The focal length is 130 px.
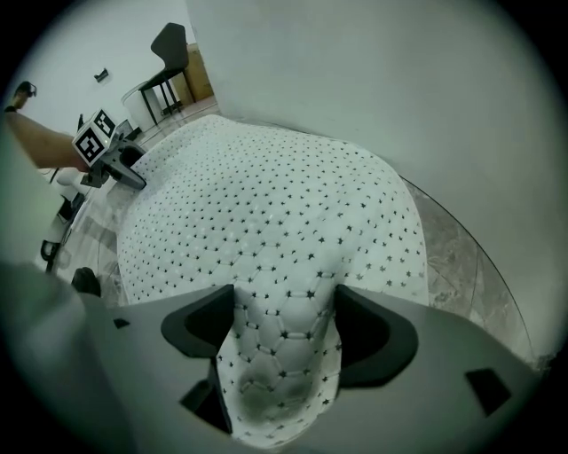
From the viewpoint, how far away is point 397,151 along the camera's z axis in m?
0.135

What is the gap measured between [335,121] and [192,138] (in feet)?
1.126

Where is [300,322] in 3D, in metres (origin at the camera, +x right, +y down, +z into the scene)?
(0.011, 0.075, 0.087)

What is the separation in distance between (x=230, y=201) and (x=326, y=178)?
121 mm

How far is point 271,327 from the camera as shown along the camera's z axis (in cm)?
8.8

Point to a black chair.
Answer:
(169, 53)

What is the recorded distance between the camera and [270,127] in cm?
25.1

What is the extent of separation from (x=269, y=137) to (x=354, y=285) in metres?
0.260

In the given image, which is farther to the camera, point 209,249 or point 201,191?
point 201,191

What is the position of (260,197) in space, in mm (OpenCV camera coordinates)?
(-30, -30, 154)

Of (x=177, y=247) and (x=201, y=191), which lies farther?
(x=201, y=191)

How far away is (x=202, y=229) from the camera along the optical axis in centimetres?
14.1

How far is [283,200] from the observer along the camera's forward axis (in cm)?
14.8

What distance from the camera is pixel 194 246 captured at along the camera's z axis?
13.1cm

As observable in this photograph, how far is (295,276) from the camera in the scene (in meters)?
0.108

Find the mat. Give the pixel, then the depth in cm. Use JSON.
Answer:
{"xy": [265, 213], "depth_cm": 14.2}

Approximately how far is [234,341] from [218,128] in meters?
0.423

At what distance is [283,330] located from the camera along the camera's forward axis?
3.37 inches

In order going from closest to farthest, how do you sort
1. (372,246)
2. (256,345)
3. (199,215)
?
1. (256,345)
2. (372,246)
3. (199,215)
